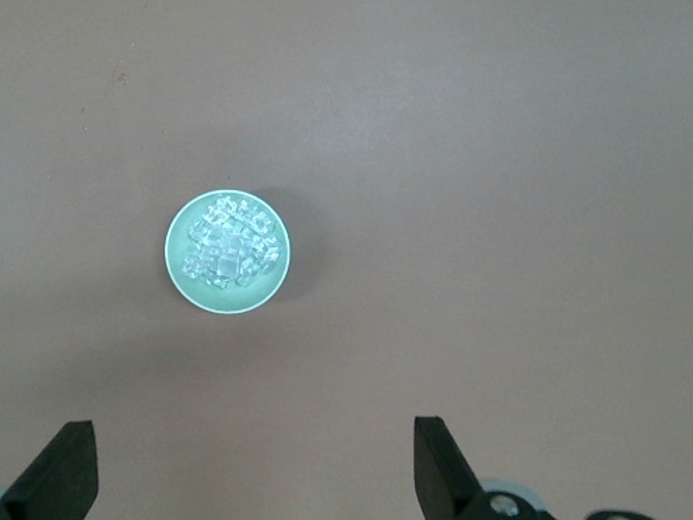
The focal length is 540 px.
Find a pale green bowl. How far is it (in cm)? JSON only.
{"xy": [236, 299], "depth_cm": 59.9}
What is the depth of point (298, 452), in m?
0.654
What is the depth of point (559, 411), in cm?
64.7
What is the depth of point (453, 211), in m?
0.626
